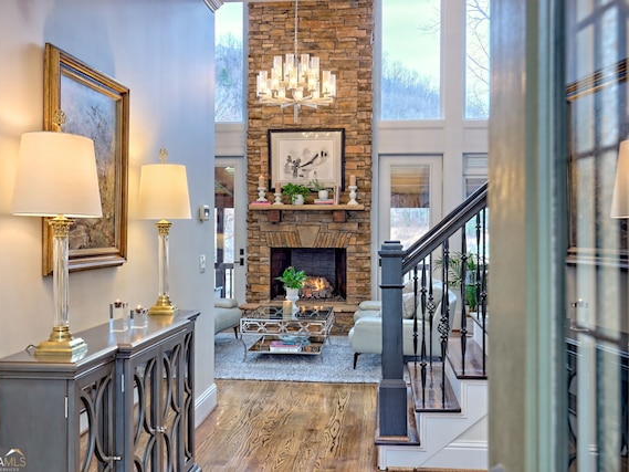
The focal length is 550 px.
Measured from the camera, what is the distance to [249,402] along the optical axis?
4.23m

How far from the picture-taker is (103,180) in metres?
2.50

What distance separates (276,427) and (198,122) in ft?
7.07

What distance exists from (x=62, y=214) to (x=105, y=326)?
726mm

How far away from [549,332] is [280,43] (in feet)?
23.6

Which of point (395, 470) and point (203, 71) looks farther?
point (203, 71)

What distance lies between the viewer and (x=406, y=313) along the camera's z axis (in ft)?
16.5

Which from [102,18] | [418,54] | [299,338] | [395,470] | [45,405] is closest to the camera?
[45,405]

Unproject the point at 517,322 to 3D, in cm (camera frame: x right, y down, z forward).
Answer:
(23, 10, 63)

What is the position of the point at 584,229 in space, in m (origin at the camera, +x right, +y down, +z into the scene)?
(0.30, -0.01, 0.62)

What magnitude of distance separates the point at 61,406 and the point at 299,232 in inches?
224

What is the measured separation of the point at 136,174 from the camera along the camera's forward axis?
2859 mm

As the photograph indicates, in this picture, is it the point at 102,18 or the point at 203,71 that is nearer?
the point at 102,18

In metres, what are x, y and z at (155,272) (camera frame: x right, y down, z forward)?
(-0.90, 0.21, 3.12)

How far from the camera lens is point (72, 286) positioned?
224cm

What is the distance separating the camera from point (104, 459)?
1913 mm

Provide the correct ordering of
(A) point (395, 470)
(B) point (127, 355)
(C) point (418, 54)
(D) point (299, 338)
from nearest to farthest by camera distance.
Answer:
(B) point (127, 355), (A) point (395, 470), (D) point (299, 338), (C) point (418, 54)

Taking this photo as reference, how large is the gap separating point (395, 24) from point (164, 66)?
486 cm

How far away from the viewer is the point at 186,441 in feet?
9.05

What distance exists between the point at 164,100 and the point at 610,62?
2933mm

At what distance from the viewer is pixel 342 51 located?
7.16 metres

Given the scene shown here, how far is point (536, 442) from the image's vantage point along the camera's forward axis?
1.97 feet
